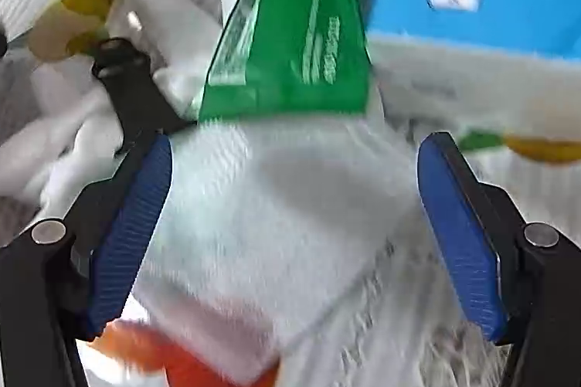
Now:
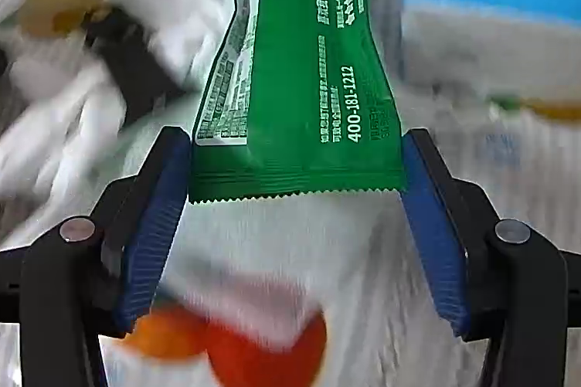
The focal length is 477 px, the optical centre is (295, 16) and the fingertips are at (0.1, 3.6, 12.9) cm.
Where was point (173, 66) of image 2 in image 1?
[175, 99]
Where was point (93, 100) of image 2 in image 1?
[90, 123]
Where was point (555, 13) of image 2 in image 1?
[529, 45]
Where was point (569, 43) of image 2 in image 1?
[545, 76]
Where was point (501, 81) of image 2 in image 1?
[480, 116]
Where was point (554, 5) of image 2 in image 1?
[527, 37]
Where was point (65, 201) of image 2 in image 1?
[51, 210]
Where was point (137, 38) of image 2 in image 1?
[144, 68]
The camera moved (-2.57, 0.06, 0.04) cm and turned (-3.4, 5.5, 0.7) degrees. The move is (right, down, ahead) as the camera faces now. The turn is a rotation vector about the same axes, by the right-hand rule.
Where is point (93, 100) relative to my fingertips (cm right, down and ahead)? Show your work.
In image 1: (90, 123)
Lens distortion: too large to triangulate
Depth ≈ 15.9 cm
Right of the camera ≈ -7.3 cm
Down from the camera ≈ 3.0 cm
From the fingertips = (right, down, depth) − fingertips = (-7.3, 3.0, 15.9) − (0.1, 3.6, 12.9) = (-7.4, -0.6, 3.0) cm
Between the fingers? no
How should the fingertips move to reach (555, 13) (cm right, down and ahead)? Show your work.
In image 1: (529, 45)
Lens distortion: too large to triangulate
Depth ≈ 12.7 cm
Right of the camera ≈ 7.8 cm
Down from the camera ≈ -0.1 cm
From the fingertips = (right, down, depth) − fingertips = (7.8, -0.1, 12.7) − (0.1, 3.6, 12.9) = (7.7, -3.7, -0.2) cm
Between the fingers? no
